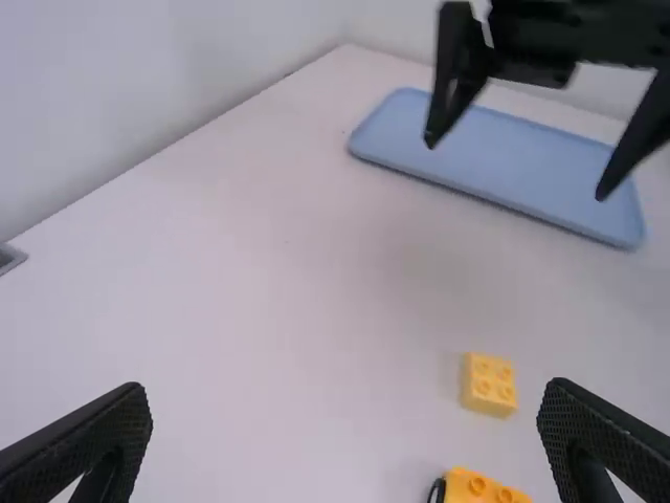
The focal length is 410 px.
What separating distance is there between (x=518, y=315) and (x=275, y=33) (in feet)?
1.851

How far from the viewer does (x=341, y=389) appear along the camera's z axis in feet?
0.962

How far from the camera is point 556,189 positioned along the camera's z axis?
0.537 meters

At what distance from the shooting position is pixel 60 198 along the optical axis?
404 millimetres

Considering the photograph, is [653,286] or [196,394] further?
[653,286]

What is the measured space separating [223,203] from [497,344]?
0.298m

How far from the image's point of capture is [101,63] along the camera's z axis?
39.5cm

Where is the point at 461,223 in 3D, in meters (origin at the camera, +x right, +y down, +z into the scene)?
(0.132, -0.036, 0.461)

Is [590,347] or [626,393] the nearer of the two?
[626,393]

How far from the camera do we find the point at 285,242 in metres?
0.397

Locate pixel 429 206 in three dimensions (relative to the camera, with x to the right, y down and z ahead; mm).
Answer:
(100, -56, 477)

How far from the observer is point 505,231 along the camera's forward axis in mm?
462

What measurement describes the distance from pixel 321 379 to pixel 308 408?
0.024 m

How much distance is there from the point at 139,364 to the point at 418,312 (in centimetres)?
22.1

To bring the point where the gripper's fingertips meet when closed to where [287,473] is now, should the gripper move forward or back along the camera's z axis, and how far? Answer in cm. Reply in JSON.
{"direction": "forward", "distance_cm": 15.3}

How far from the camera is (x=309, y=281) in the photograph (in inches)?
14.39

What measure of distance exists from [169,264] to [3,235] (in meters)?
0.157

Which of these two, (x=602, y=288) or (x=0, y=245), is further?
(x=602, y=288)

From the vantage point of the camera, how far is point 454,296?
0.378 metres

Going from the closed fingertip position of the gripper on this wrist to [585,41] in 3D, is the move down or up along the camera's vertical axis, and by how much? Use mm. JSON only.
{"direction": "up", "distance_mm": 148}

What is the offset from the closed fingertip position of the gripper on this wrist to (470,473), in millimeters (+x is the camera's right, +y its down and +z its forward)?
(76, 97, 150)

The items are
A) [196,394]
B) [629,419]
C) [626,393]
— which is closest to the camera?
[629,419]

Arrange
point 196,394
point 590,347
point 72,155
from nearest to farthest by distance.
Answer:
point 196,394
point 590,347
point 72,155

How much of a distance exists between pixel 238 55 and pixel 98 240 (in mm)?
356

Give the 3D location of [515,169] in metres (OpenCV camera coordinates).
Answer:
(0.237, -0.119, 0.562)

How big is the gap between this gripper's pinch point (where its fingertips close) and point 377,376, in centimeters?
21.9

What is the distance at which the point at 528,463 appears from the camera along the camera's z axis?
10.76 inches
